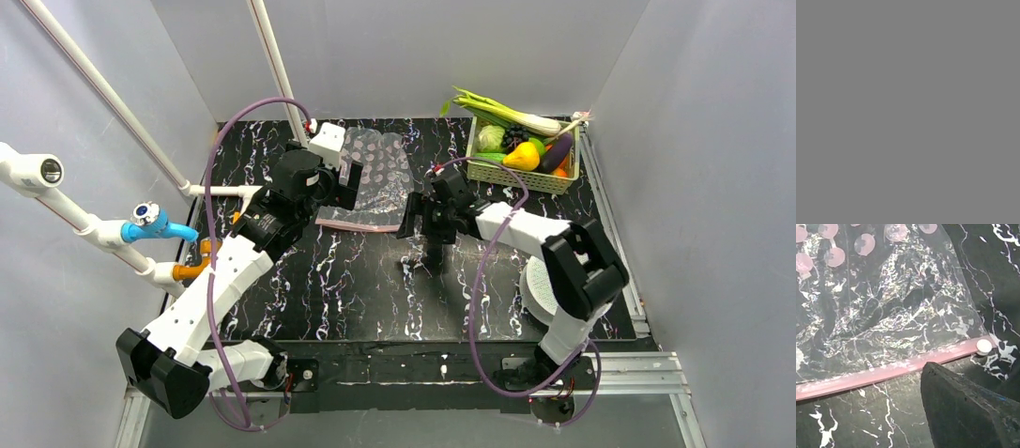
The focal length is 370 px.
The zipper near (872, 376) is at a depth of 403 millimetres.
The image puts the zip-top bag near (855, 290) at a depth of 442 millimetres.
Comparing how far the spot at pixel (983, 277) and the spot at pixel (998, 429) are from the camera, the nearer is the spot at pixel (998, 429).
